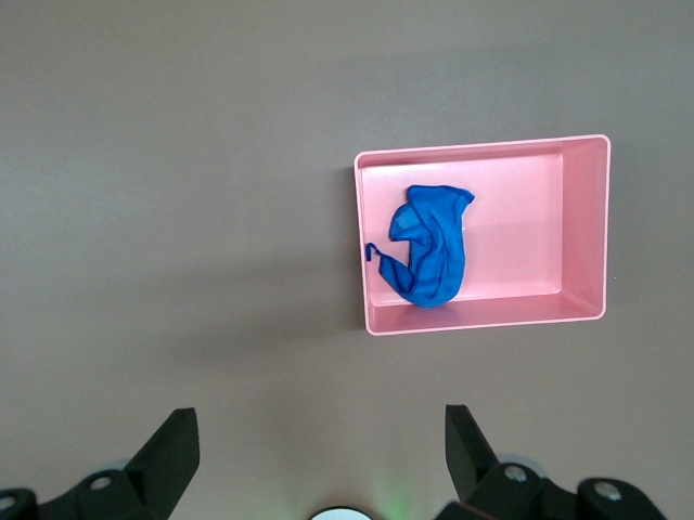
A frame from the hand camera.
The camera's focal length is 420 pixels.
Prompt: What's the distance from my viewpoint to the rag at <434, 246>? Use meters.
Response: 0.607 meters

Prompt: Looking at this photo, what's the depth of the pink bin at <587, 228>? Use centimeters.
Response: 57.4 centimeters

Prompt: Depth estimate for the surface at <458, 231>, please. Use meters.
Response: 0.605 meters

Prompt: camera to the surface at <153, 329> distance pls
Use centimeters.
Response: 66.8 centimeters

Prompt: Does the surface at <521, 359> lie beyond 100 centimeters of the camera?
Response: No

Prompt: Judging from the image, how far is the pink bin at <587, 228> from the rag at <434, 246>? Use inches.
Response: 8.2 inches

